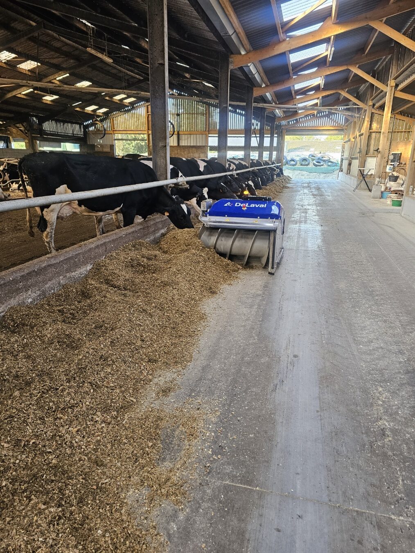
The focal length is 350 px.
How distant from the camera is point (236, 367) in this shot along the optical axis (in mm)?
2605

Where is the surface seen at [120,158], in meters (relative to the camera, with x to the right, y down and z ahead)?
(-1.51, -2.06, 6.11)

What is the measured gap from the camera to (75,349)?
2.46 m

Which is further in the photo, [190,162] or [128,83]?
[128,83]

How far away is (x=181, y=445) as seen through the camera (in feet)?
6.06

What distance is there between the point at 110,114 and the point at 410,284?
30454 millimetres

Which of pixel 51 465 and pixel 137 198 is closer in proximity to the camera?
pixel 51 465

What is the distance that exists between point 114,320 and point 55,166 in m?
3.37

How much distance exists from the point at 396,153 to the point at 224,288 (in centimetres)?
2062

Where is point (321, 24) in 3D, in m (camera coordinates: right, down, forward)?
(3.27, -7.19, 9.98)

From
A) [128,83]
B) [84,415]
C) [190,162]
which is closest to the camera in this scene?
[84,415]

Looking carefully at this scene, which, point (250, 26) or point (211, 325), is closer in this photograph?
point (211, 325)

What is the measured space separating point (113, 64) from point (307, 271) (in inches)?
473

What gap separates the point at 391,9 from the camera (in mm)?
9031

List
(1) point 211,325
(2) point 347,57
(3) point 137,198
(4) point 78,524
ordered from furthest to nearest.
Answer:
(2) point 347,57 → (3) point 137,198 → (1) point 211,325 → (4) point 78,524

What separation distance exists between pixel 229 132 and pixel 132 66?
14.1 m

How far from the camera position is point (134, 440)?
1836 mm

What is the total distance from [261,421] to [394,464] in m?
0.70

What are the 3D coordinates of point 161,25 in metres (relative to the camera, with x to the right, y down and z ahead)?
(-0.79, -4.26, 5.94)

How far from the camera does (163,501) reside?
1556 millimetres

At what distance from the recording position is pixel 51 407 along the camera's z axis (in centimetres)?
192

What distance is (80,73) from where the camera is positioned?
57.6 ft

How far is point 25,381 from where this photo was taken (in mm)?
2070
